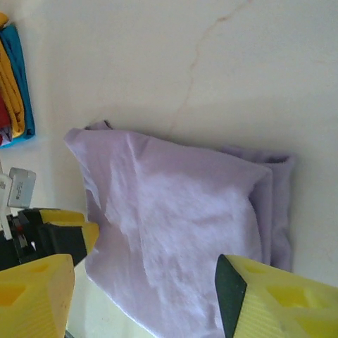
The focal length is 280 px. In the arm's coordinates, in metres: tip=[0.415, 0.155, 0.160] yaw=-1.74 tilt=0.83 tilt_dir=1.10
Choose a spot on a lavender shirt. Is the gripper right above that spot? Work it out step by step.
Lavender shirt: at (178, 225)
Where the gripper would land: (293, 184)
Gap right in the picture ≈ -0.072 m
Gap up in the picture ≈ -0.045 m
Picture right, in the arm's axes = (cos(yaw), sin(yaw)) = (cos(-1.74), sin(-1.74)) = (-0.168, -0.986)
Picture up, in the arm's axes = (-sin(yaw), cos(yaw)) = (0.986, -0.168)
Move = gap right * picture right + gap up * picture up = -0.072 * (-0.168, -0.986) + (-0.045) * (0.986, -0.168) = (-0.032, 0.079) m
Target = tip + move = (0.415, 0.155) + (-0.032, 0.079) = (0.383, 0.234) m
Length of the move = sqrt((-0.032)^2 + 0.079^2) = 0.085 m
Lined up (within 0.02 m)? 0.085 >= 0.02, so no
